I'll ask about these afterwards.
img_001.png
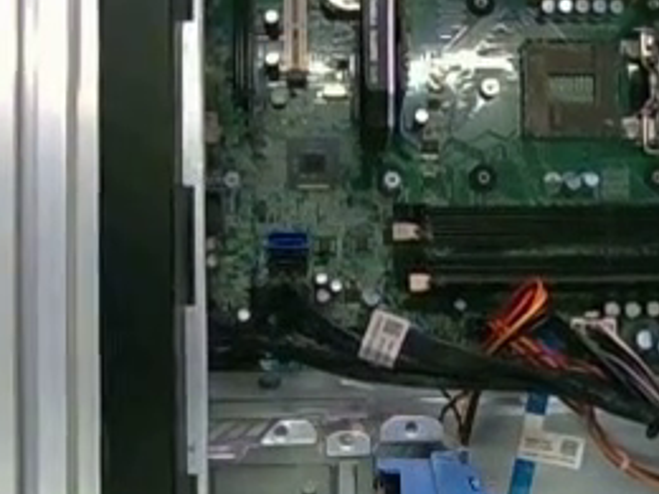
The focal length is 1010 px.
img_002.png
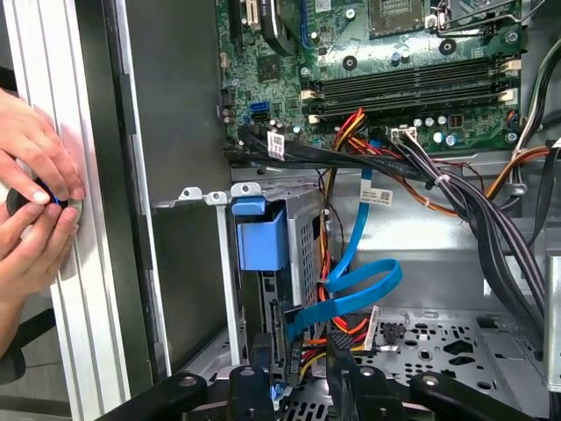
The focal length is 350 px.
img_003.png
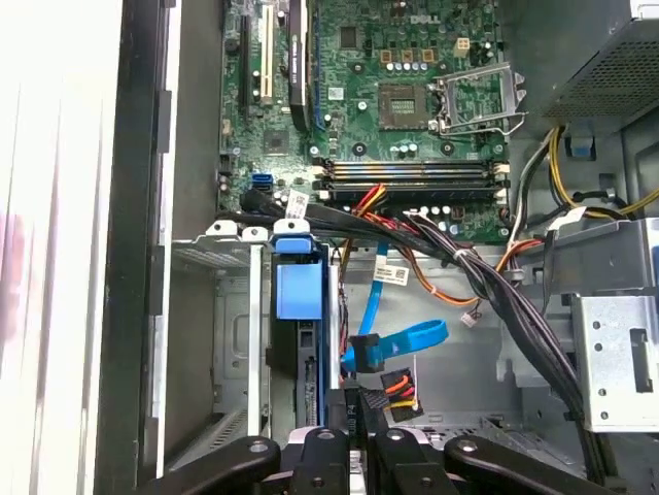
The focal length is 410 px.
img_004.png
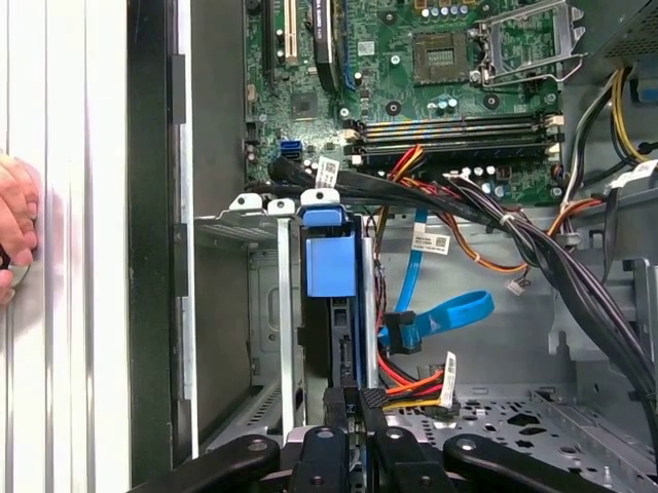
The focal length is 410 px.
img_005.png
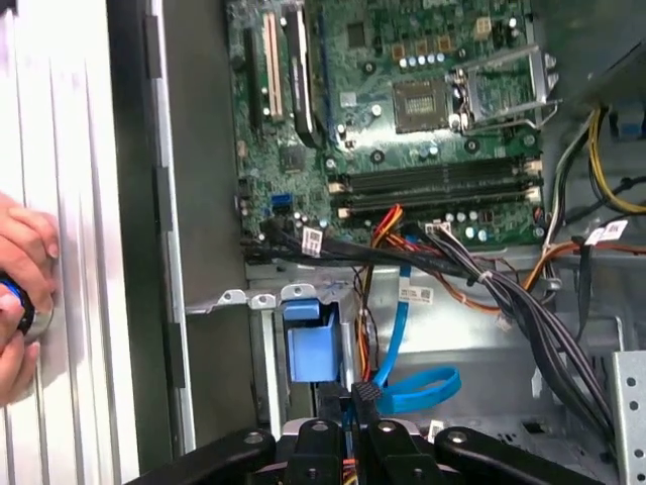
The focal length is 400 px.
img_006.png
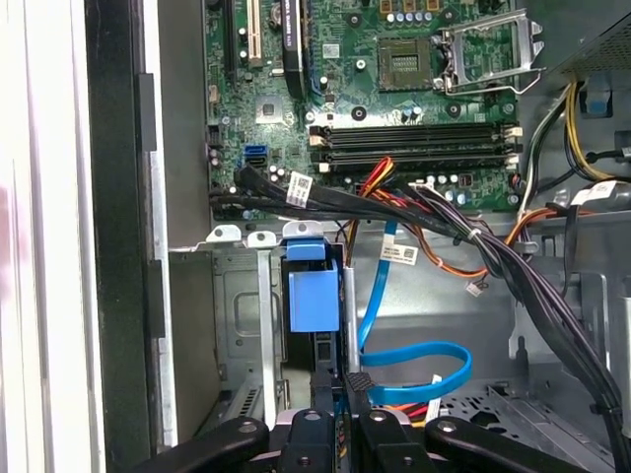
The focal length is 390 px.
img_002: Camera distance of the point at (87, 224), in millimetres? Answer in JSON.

{"estimate_mm": 428}

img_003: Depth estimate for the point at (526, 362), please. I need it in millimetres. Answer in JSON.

{"estimate_mm": 282}

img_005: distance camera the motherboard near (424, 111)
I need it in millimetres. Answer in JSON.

{"estimate_mm": 322}

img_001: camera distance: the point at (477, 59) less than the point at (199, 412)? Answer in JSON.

{"estimate": false}

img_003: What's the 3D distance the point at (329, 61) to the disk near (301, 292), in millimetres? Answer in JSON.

{"estimate_mm": 250}

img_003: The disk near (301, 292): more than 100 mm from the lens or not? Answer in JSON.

{"estimate": true}

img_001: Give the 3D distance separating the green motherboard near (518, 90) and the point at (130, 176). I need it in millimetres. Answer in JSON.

{"estimate_mm": 214}

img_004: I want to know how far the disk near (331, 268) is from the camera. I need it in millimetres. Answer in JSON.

{"estimate_mm": 180}

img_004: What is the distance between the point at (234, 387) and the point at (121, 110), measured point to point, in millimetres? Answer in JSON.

{"estimate_mm": 267}

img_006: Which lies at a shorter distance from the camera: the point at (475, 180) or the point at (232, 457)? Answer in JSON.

{"estimate": "point at (232, 457)"}

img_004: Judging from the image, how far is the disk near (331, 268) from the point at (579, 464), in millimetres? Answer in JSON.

{"estimate_mm": 165}

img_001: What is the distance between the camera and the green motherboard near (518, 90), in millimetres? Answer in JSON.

{"estimate_mm": 428}

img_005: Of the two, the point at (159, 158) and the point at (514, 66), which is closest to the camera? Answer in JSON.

{"estimate": "point at (159, 158)"}

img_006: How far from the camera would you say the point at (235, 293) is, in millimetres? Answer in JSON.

{"estimate_mm": 320}

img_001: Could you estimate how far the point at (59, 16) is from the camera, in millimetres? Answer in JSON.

{"estimate_mm": 447}

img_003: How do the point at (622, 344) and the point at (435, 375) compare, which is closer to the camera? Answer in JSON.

{"estimate": "point at (622, 344)"}

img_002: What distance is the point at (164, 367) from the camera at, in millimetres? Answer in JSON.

{"estimate_mm": 207}

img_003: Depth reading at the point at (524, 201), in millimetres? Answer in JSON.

{"estimate_mm": 339}

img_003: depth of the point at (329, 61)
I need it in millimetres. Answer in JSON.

{"estimate_mm": 360}

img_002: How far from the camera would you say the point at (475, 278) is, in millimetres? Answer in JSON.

{"estimate_mm": 300}

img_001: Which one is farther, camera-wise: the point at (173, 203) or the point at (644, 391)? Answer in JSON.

{"estimate": "point at (644, 391)"}

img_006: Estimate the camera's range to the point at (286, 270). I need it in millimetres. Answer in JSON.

{"estimate_mm": 170}

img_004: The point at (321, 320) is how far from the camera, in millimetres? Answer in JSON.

{"estimate_mm": 184}

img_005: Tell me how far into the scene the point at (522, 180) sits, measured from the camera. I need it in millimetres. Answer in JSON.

{"estimate_mm": 300}

